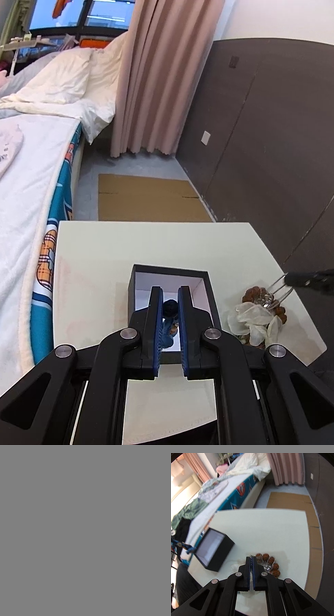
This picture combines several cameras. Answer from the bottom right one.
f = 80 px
how far apart the surface at (224, 571) and the surface at (271, 487)
[millimeters] A rough figure will do. Say it as you would aloud.
one thousand five hundred seventy-nine millimetres
The surface at (202, 532) is how far from the camera in millimeters? A rough figure will do. Say it as you would aloud.
three hundred sixty-one millimetres
Say how far the surface at (202, 532) is from the surface at (257, 524). [millimeters] A rough figure will do. Say it as you would aloud.
three hundred seven millimetres
Along the optical axis, what's the offset from the surface at (224, 571) to the surface at (263, 515) in millimeters? A rough figure will do. Say it as you would aloud.
eighty millimetres
How far from the camera would you say the surface at (226, 586) is in millimeters? A rough figure will do. Say it as you would aloud.
fifty-four millimetres
Give me the range from the camera to the surface at (271, 487). [millimeters] A rough figure will do. Say it as you would aloud.
one thousand two hundred eighty-nine millimetres
Estimate the real-world distance between the surface at (263, 515) and the surface at (226, 586). [millimeters] A rough figure will do. Say it as you would aloud.
two hundred seventy millimetres
